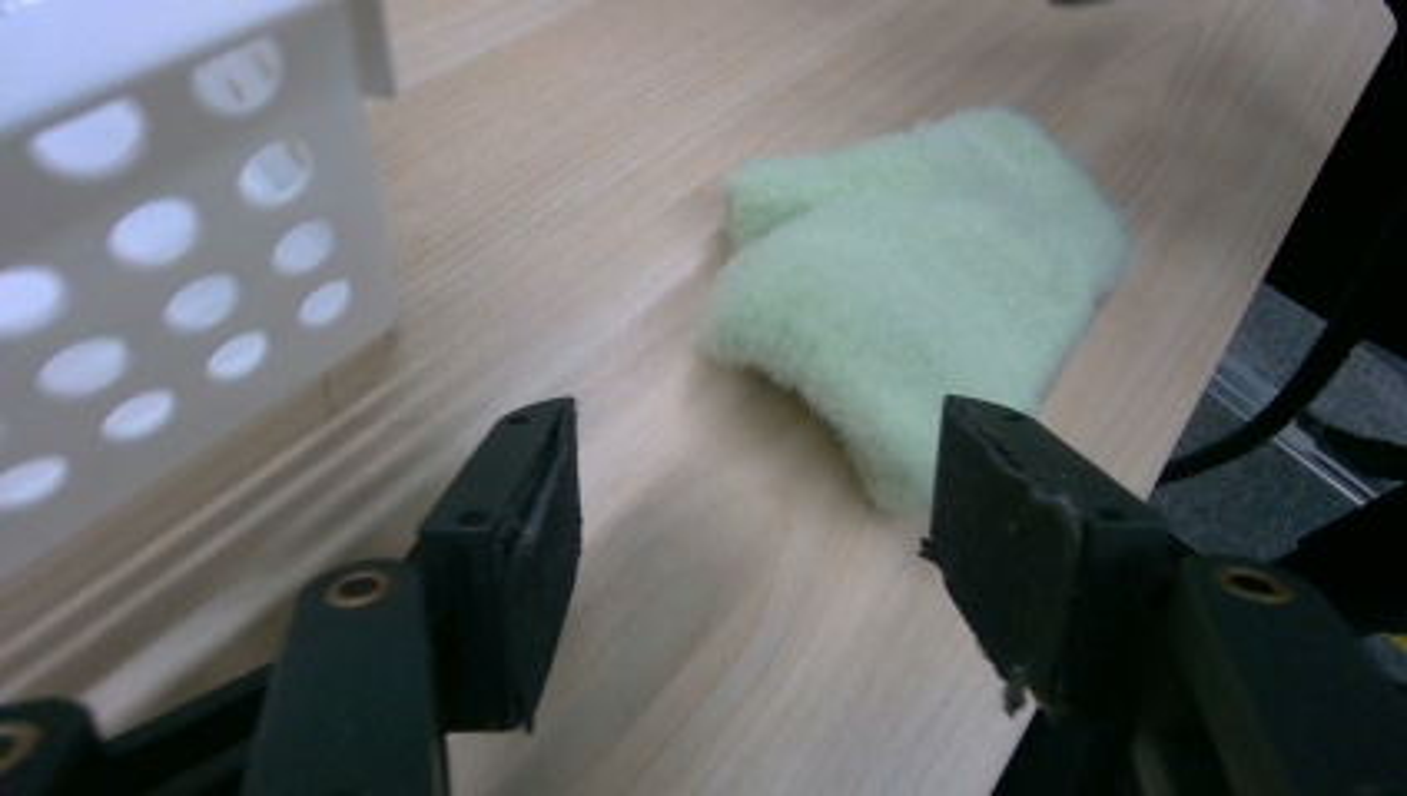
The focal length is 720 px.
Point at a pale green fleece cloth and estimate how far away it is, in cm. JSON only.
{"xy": [930, 240], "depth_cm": 14.7}
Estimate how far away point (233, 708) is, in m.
0.062
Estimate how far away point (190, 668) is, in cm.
10.8
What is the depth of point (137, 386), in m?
0.097
